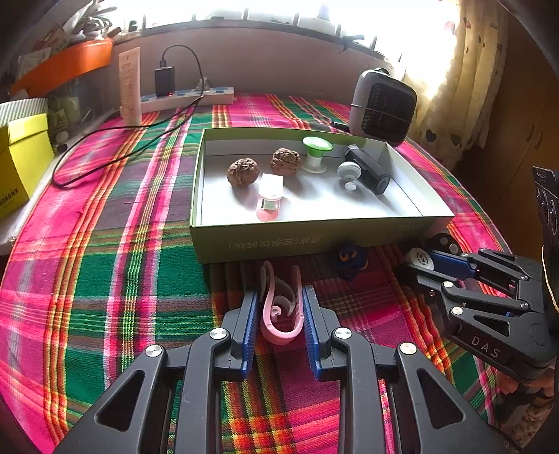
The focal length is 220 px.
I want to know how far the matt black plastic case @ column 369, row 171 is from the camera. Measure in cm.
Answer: 21.3
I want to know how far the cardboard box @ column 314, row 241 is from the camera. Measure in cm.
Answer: 14.0
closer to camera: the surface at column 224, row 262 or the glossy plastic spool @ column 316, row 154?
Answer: surface at column 224, row 262
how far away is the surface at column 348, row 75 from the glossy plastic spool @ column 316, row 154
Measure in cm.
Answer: 53.7
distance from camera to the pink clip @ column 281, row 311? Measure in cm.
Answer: 12.0
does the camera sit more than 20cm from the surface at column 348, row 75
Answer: Yes.
